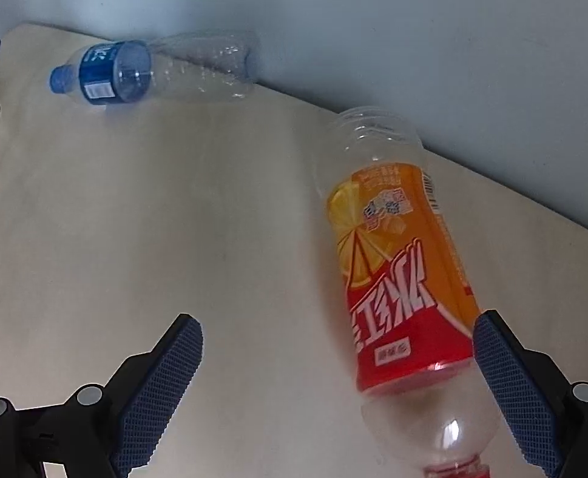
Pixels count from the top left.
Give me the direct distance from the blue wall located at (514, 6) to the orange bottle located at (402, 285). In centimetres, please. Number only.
15.7
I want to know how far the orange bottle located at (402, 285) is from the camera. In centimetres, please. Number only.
14.5
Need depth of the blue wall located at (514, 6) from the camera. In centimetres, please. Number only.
14.0
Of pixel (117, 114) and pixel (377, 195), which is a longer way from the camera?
pixel (117, 114)
